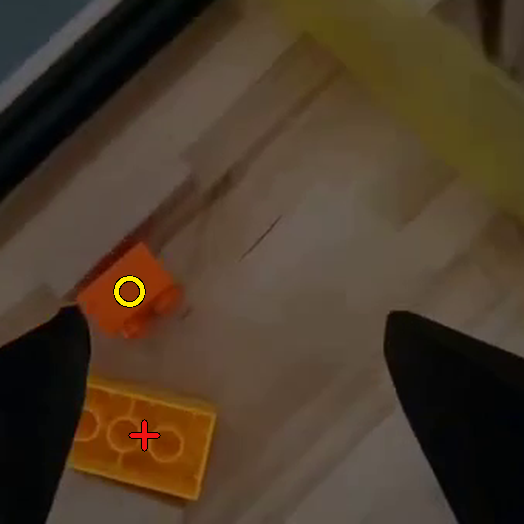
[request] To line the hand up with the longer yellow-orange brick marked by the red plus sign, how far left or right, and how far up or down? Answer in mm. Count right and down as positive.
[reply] [-31, 73]
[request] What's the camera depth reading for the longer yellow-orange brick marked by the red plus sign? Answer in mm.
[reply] 185
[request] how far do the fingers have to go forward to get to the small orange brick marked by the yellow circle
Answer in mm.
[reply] 70
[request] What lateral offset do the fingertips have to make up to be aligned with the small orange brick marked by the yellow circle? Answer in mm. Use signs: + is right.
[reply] -37
